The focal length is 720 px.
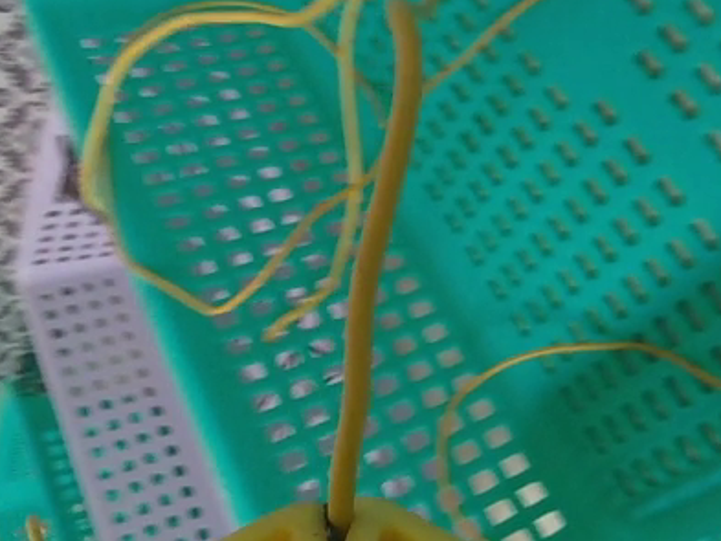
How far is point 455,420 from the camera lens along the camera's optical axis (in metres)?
0.244

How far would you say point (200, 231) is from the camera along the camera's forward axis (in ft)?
0.846

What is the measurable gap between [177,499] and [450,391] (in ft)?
0.945

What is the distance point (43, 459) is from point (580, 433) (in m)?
0.358

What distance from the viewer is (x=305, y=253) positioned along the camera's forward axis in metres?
0.265

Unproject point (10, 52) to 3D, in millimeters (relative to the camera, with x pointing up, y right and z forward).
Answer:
(117, -187, 376)

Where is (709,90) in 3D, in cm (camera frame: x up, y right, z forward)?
(4.7, 9.0, 18.9)

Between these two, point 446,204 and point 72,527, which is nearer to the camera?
point 446,204

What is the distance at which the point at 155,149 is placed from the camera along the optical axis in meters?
0.271

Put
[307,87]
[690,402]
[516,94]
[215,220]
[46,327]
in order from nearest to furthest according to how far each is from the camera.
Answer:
[690,402] < [516,94] < [215,220] < [307,87] < [46,327]

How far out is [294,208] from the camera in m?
0.275

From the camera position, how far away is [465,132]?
0.258m

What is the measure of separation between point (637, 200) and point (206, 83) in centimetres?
17.5

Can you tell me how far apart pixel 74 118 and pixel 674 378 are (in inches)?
8.96

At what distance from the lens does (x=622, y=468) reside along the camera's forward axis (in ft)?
0.756

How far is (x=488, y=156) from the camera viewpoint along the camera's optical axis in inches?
9.83

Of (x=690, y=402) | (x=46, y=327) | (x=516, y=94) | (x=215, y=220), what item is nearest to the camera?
(x=690, y=402)

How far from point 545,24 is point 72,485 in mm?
401

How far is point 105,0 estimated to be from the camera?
0.303 metres

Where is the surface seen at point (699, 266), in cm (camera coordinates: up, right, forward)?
(0.1, 9.2, 19.9)

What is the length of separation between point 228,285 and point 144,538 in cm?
27.2

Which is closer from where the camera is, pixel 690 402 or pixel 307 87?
pixel 690 402

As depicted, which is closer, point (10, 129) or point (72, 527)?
point (10, 129)
